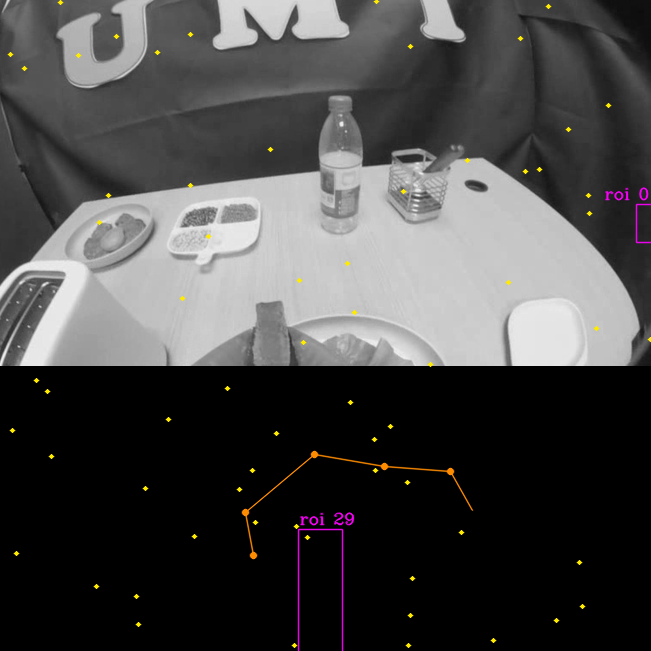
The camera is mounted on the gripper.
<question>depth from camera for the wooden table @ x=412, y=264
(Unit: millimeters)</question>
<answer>370 mm, roughly.</answer>
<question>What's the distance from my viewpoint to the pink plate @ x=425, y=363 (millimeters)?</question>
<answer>I'd estimate 201 mm.</answer>
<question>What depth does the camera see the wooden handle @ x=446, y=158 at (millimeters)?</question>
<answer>Approximately 378 mm.</answer>
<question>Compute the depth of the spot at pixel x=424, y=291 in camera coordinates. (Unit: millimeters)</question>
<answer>Depth: 318 mm.</answer>
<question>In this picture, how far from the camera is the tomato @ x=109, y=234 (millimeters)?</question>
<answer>Roughly 376 mm from the viewpoint.</answer>
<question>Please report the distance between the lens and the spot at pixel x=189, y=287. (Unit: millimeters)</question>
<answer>314 mm from the camera.</answer>
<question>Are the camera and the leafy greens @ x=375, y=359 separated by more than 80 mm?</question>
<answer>yep</answer>
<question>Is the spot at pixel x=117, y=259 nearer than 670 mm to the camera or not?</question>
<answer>yep</answer>
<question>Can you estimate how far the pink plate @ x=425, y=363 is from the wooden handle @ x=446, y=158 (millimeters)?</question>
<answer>Around 306 mm, point to point.</answer>
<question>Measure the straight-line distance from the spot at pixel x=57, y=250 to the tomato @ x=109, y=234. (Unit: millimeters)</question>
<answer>They're about 170 mm apart.</answer>
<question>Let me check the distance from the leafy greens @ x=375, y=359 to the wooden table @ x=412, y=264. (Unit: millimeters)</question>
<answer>Estimated: 191 mm.</answer>
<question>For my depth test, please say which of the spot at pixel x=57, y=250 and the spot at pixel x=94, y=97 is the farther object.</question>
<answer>The spot at pixel x=94, y=97 lies farther out.</answer>
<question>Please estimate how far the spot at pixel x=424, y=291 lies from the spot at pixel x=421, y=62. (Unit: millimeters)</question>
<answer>704 mm or so.</answer>
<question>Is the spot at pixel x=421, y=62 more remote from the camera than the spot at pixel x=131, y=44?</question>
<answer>yep</answer>
